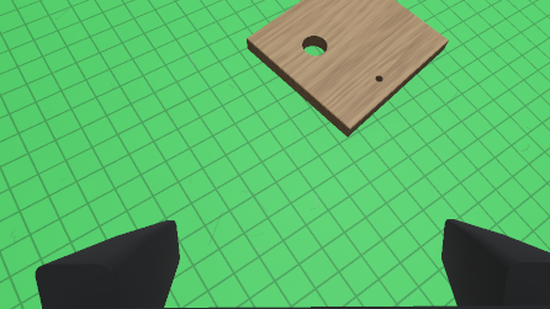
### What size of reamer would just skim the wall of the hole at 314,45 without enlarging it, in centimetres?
approximately 1.7 centimetres

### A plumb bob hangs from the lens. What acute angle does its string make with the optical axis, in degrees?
approximately 25°

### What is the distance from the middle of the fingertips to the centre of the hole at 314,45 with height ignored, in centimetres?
approximately 14.8 centimetres

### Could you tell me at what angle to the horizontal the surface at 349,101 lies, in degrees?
approximately 0°

